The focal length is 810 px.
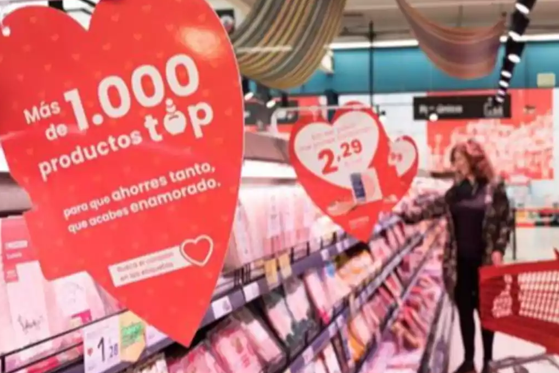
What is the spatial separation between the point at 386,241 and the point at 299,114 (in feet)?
17.6

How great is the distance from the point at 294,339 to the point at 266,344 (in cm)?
26

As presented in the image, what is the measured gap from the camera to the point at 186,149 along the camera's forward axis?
1.11 m

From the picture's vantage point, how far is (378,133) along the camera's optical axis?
3526 millimetres

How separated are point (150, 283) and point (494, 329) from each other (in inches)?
162

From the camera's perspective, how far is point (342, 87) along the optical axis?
17.8 metres

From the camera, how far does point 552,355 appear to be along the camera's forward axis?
15.5ft

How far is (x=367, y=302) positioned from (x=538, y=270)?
38.2 inches

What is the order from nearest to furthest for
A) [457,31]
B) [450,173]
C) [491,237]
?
1. [491,237]
2. [457,31]
3. [450,173]

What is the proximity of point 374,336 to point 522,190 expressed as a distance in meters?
13.4

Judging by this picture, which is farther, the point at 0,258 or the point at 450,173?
the point at 450,173

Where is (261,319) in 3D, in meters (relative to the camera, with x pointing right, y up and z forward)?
(-0.06, -0.44, 2.70)

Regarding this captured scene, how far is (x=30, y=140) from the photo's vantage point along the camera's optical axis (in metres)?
1.13

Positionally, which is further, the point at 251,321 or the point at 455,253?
the point at 455,253

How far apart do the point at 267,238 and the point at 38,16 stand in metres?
1.57

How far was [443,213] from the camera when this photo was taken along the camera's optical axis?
7.92 m

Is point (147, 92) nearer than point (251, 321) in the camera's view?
Yes

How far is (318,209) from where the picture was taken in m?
3.92

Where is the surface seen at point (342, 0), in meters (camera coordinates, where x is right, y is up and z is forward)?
(0.46, 1.36, 5.90)

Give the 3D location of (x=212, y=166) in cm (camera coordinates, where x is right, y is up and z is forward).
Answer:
(-9, 3, 112)

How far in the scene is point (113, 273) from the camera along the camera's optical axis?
3.71ft

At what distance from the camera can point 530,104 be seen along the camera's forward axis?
17.1 metres

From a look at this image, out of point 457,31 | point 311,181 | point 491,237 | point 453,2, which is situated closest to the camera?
point 311,181
